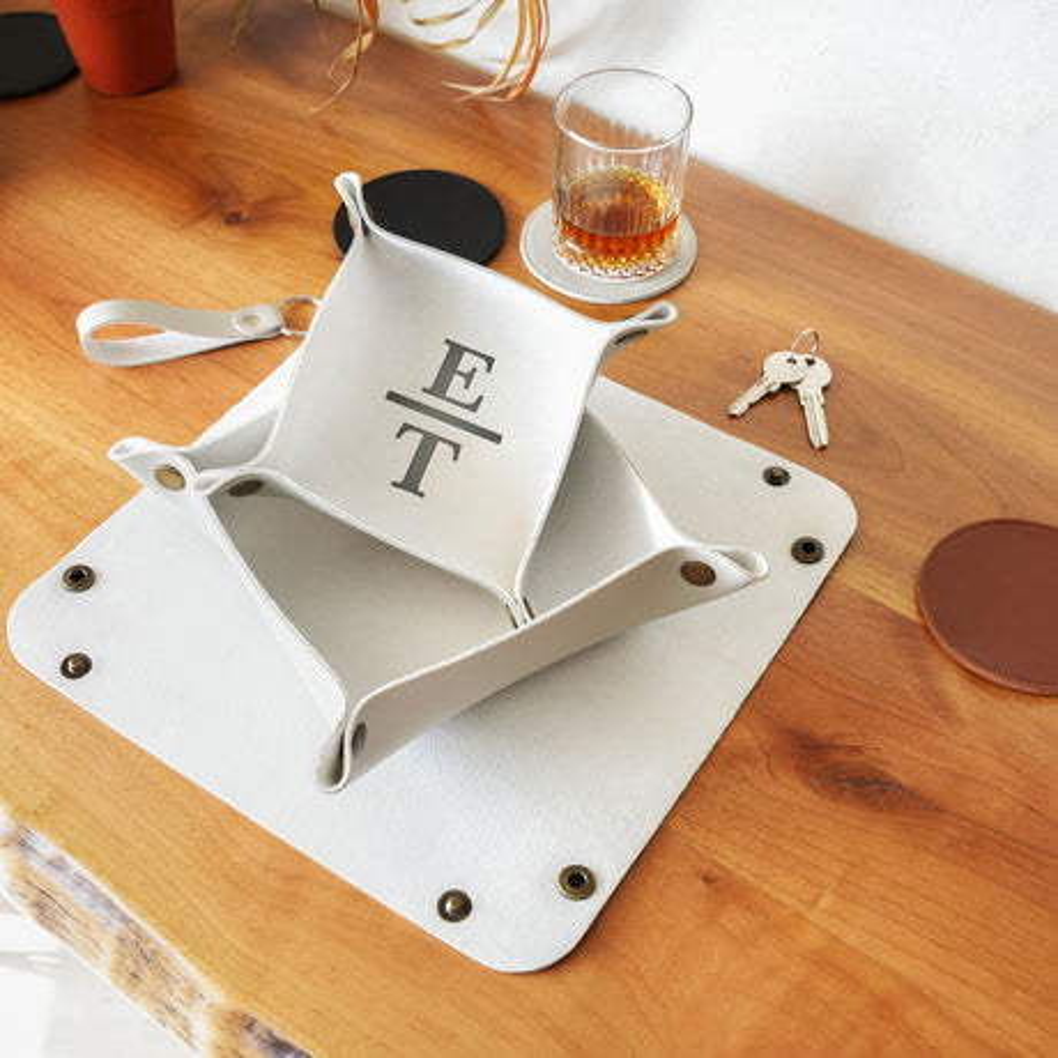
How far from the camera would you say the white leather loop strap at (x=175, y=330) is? That's 38.2 inches.
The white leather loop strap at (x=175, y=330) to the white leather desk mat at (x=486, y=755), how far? roughly 11.5 inches
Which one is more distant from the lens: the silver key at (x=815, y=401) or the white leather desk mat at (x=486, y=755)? The silver key lies farther out.
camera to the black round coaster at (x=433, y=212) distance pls The depth is 42.2 inches.
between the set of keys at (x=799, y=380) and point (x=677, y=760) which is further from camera It would be the set of keys at (x=799, y=380).
